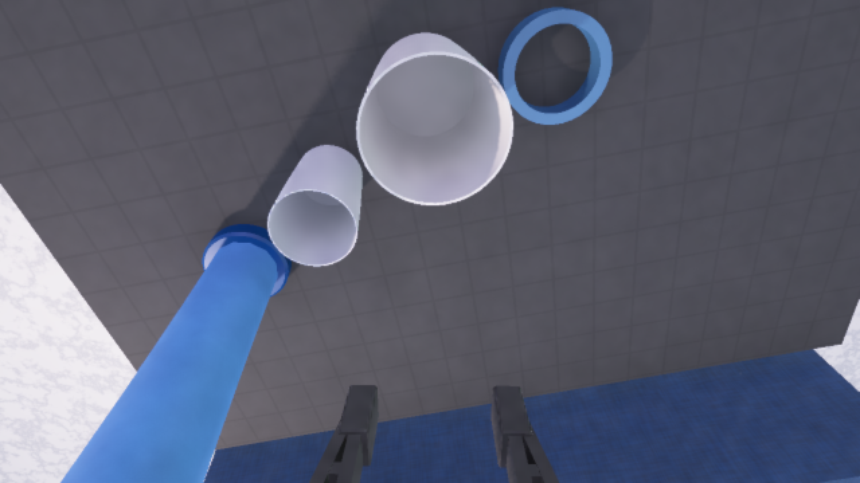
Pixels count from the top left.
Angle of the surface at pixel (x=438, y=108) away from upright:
90°
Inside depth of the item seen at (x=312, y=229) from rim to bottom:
10.7 centimetres
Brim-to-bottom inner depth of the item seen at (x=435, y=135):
13.7 centimetres
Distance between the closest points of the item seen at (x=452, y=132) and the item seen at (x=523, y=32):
2.1 centimetres
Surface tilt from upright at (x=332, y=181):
1°
